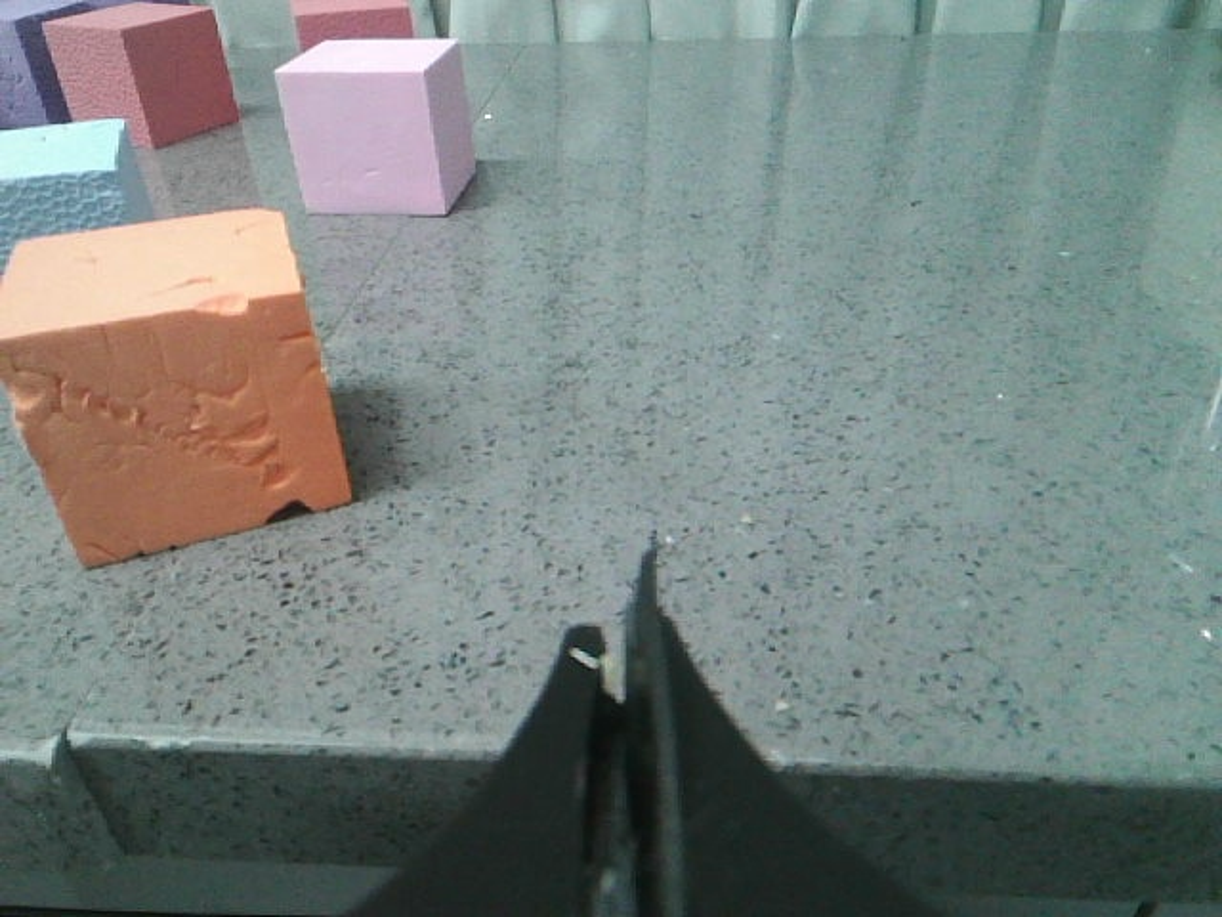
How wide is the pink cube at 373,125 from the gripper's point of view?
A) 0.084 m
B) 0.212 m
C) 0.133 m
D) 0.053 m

A)

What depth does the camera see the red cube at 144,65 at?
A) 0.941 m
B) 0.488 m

B)

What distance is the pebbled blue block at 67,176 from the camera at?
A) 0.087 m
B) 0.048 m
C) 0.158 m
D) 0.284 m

D)

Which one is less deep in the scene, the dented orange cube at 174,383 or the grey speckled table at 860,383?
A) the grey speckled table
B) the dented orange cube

B)

